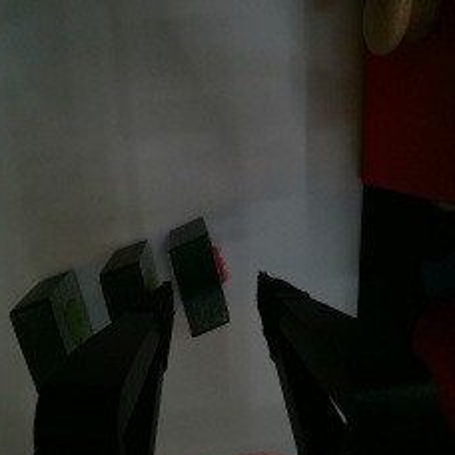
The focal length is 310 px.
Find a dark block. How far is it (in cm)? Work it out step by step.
Pixel: (192, 254)
Opposite edges: (178, 282), (217, 272)
Span in the image = √((217 - 178)² + (282 - 272)²) = 40 px
True span ≈ 2.1 cm
Depth = focal length × true span / span in the image = 310 × 2.1 / 40 = 16.3 cm
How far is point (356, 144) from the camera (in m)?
0.181
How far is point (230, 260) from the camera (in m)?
0.193
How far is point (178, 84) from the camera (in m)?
0.169
